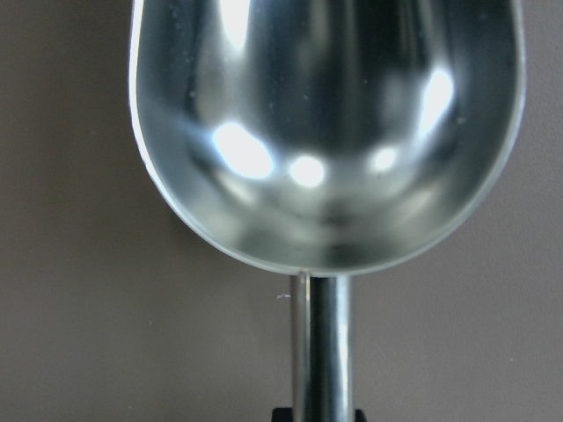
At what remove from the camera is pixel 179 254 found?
6.42 inches

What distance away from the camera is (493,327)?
162mm

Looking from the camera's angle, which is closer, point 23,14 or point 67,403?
point 23,14

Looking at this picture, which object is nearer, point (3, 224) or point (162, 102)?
point (162, 102)

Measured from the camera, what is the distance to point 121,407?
185mm

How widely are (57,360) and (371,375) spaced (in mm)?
138

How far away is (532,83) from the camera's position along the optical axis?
13.8 centimetres

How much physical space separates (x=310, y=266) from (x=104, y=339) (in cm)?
11.6

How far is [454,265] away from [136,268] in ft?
0.41

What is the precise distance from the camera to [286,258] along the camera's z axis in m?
0.11

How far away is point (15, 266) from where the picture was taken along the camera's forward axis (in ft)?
0.56

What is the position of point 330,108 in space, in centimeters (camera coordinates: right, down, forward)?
(1.5, -3.2, 13.0)

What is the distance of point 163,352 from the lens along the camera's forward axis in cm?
17.5

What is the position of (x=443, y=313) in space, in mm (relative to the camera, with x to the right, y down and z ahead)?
(64, 41, 162)

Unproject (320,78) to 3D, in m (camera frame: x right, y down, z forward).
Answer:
(0.012, -0.042, 0.130)

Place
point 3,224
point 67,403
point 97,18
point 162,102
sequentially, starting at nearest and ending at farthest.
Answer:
point 162,102 < point 97,18 < point 3,224 < point 67,403

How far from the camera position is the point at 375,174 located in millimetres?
127

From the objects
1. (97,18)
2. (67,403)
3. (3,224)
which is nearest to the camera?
(97,18)

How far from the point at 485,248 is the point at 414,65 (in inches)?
2.95

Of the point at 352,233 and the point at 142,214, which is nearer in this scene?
the point at 352,233

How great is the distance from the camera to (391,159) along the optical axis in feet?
0.42

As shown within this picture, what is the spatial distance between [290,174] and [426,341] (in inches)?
3.68

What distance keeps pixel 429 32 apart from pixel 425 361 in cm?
12.6
